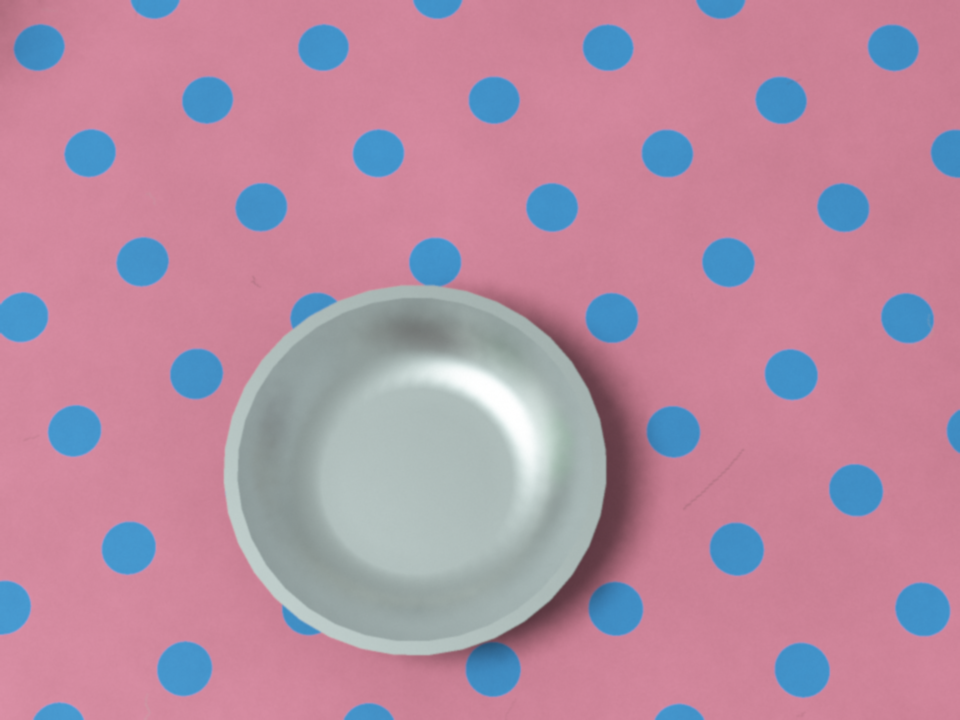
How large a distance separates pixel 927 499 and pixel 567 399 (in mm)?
85

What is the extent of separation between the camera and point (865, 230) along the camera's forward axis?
0.561 m

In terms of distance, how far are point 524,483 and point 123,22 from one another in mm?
150

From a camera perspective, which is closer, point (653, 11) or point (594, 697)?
point (594, 697)

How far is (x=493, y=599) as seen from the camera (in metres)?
0.526

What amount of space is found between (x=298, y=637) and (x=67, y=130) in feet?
0.442

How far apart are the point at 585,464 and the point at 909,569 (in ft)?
0.252

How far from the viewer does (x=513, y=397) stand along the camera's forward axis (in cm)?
54.3

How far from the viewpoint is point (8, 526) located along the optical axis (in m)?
0.541

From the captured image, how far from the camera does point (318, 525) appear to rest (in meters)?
0.537

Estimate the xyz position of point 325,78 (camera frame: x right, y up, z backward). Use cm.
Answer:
(-3.7, 6.7, -57.4)

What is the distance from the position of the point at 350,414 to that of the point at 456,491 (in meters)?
0.030

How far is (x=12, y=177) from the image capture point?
0.567 metres

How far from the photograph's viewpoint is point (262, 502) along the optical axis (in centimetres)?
53.2

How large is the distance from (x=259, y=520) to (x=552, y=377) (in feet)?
0.237

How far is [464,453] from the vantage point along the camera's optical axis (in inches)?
21.32

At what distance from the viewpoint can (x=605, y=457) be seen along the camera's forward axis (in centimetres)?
52.8

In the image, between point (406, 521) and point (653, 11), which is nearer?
point (406, 521)

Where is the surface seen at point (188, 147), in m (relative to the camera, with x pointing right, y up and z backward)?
(-0.069, 0.050, -0.569)

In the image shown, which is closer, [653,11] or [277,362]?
[277,362]

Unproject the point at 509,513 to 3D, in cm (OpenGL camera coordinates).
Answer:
(0.7, -3.4, -53.7)
